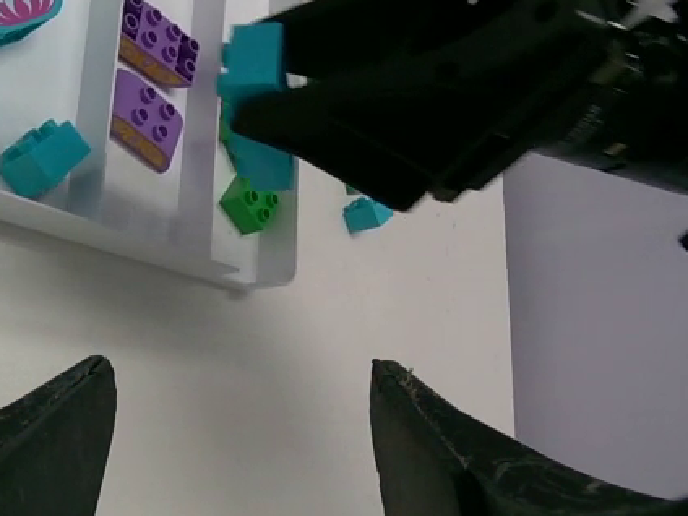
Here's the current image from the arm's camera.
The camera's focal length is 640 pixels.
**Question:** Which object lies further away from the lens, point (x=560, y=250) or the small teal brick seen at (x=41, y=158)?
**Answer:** point (x=560, y=250)

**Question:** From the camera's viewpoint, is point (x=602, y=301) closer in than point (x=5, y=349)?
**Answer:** nope

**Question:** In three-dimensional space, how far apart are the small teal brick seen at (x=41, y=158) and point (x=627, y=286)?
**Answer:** roughly 78 cm

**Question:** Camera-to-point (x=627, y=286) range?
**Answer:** roughly 87 cm

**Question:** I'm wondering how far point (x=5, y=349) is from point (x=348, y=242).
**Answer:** roughly 33 cm

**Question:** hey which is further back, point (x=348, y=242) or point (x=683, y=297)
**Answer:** point (x=683, y=297)

